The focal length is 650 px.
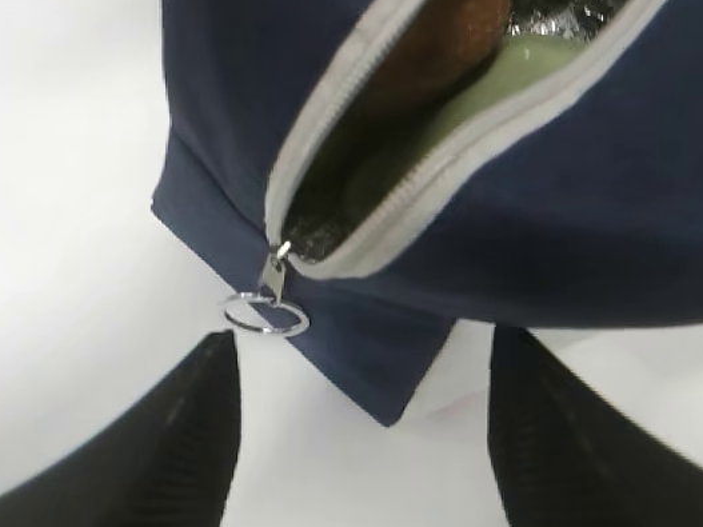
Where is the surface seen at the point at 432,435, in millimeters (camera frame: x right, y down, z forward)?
(34, 72, 275)

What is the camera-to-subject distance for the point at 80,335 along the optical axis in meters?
0.276

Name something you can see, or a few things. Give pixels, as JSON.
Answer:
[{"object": "brown bread", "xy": [440, 35]}, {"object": "lunch box", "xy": [500, 75]}]

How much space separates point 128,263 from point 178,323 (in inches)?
1.43

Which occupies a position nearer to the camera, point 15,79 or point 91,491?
point 91,491

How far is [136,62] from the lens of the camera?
34.1cm

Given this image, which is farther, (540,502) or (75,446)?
(75,446)

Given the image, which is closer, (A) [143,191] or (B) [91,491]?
(B) [91,491]

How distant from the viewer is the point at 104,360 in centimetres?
27.3

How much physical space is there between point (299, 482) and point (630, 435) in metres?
0.197

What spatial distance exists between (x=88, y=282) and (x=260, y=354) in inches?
3.16

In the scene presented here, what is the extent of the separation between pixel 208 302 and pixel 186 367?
0.189m

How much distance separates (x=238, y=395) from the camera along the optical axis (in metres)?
0.120

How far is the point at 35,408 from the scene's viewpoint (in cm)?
26.2

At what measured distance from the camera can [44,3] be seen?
35.0cm

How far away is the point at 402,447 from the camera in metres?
0.272

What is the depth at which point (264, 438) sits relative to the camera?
0.876ft

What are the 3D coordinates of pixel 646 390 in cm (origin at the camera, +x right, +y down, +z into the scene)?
(13.3, 5.7, 29.6)
